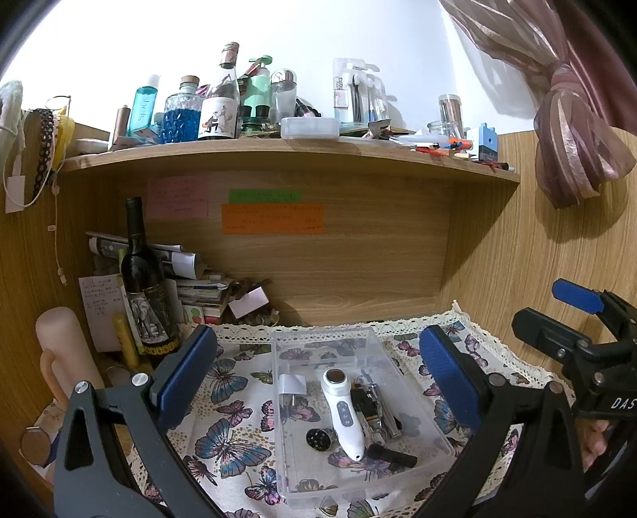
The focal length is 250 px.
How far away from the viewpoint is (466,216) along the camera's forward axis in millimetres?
478

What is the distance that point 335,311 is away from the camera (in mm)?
555

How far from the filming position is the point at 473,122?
45.3 cm

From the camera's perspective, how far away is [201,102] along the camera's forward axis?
0.26 m

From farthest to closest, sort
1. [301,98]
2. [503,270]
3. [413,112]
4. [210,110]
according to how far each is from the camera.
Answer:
[413,112] → [301,98] → [503,270] → [210,110]

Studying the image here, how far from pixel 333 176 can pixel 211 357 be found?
1.453ft

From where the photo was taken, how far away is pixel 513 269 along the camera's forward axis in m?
0.34

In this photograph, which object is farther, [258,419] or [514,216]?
[514,216]

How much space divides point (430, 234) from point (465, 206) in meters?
0.11

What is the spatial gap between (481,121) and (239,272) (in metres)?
0.67

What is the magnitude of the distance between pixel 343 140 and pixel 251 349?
364 millimetres

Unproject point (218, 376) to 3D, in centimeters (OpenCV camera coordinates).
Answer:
(-15.9, 18.6, 33.3)

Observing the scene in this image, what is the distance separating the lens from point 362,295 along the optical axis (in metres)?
0.56

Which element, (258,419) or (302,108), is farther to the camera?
(302,108)

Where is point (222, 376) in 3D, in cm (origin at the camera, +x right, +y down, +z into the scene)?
(-15.3, 18.6, 33.7)

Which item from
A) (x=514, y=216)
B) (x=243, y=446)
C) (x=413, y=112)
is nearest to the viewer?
(x=243, y=446)

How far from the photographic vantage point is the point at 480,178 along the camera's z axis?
343 millimetres

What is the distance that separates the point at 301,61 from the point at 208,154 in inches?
14.53

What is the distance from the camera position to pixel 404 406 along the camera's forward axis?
295 millimetres

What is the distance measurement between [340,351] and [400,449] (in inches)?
8.78

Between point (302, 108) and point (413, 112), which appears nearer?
point (302, 108)

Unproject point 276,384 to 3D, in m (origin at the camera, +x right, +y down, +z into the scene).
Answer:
(-0.052, 0.153, 0.269)

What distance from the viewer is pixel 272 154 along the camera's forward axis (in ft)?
0.89
